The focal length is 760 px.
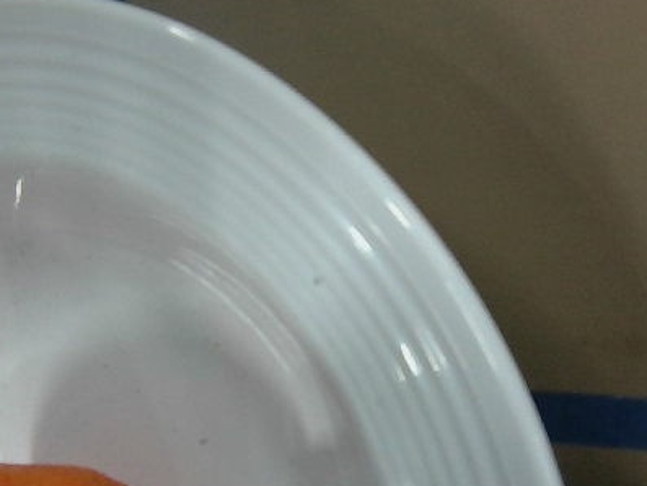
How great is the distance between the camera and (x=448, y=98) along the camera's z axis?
143 mm

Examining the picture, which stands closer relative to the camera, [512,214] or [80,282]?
[512,214]

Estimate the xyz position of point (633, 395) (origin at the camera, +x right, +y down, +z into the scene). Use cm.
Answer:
(5.6, 2.7, 13.5)

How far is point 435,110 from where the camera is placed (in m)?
0.145

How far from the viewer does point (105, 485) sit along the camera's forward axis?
149mm

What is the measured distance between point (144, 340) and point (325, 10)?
7.9 cm

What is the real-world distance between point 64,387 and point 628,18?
14.3 centimetres

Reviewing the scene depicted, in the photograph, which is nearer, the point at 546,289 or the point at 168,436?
the point at 546,289

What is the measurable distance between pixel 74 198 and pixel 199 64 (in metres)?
0.045

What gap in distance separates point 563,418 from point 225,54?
0.291 ft

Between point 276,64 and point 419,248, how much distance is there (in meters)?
0.064

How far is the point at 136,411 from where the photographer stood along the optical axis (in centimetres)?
17.2

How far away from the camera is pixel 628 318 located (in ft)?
0.439

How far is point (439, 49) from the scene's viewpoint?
5.64 inches

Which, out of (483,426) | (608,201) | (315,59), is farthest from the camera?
(315,59)

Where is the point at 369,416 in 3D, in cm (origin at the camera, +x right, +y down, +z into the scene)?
(0.8, 2.9, 12.3)

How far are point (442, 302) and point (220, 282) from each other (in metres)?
0.052

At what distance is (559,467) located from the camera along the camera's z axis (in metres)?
0.141

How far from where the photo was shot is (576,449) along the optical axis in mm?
139

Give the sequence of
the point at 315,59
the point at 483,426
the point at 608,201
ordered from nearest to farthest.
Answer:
the point at 483,426 < the point at 608,201 < the point at 315,59

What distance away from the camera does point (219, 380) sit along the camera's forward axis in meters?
0.159

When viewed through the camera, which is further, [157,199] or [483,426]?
[157,199]

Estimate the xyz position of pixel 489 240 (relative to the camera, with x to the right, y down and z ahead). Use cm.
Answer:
(3.1, 0.0, 14.3)
